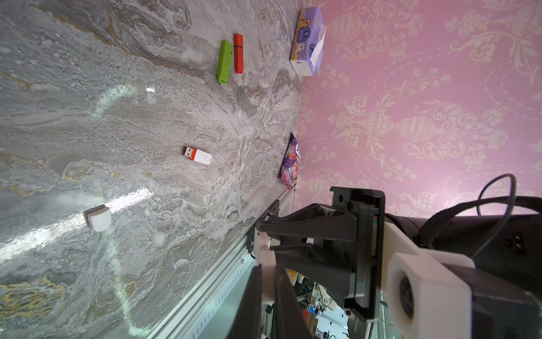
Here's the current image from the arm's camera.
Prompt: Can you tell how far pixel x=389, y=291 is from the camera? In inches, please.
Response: 4.4 inches

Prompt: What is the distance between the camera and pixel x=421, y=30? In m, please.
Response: 0.556 metres

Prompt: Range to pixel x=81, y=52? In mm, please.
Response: 155 millimetres

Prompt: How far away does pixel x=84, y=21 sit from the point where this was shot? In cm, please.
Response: 15.3 centimetres

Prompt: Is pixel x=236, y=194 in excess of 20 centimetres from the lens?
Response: Yes

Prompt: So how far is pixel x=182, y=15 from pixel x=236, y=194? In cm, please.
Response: 30.0 centimetres

